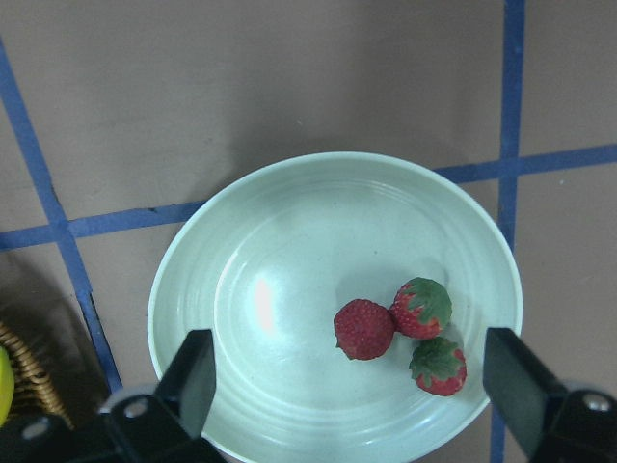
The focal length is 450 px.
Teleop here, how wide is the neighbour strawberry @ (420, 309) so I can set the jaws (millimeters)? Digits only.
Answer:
29
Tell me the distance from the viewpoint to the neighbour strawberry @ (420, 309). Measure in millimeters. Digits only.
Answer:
229
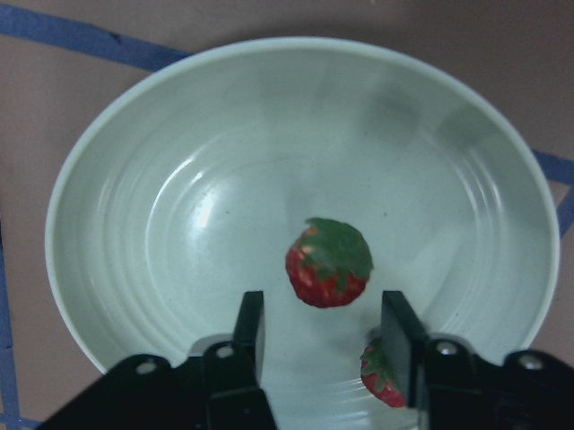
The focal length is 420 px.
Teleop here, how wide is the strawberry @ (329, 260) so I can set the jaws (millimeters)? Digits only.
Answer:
34
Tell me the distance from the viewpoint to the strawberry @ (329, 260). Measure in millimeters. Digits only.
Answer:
166
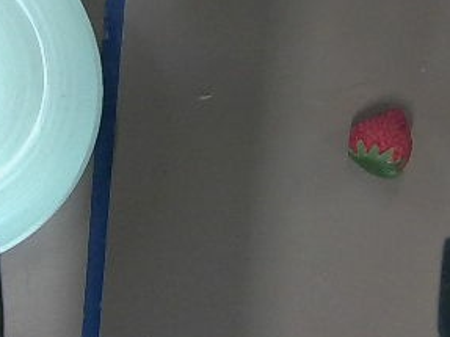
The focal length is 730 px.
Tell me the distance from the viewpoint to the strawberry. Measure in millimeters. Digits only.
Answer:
372
